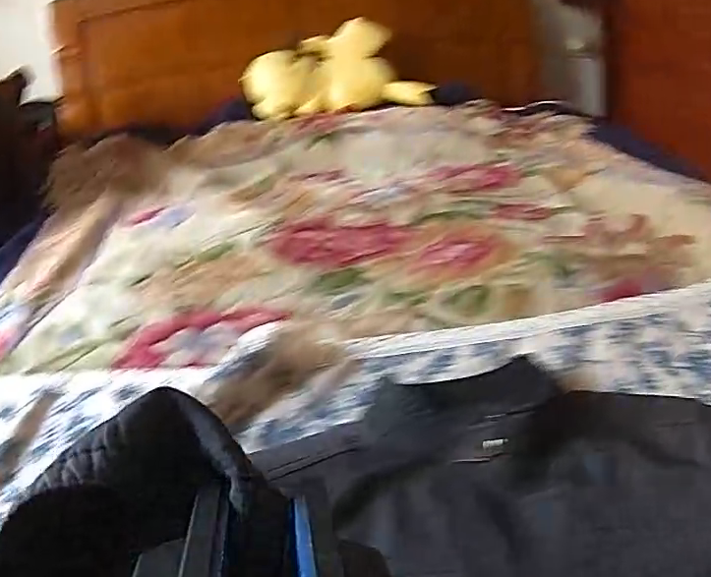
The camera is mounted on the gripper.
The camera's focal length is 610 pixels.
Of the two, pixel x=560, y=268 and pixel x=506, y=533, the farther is pixel x=560, y=268.
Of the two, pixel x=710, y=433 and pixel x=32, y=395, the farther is pixel x=32, y=395.
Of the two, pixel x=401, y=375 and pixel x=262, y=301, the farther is pixel x=262, y=301.
